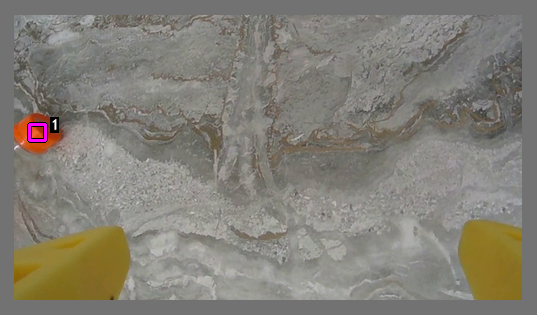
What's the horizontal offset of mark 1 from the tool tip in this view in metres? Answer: Left 0.202 m
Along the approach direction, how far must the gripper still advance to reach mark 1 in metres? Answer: 0.165 m
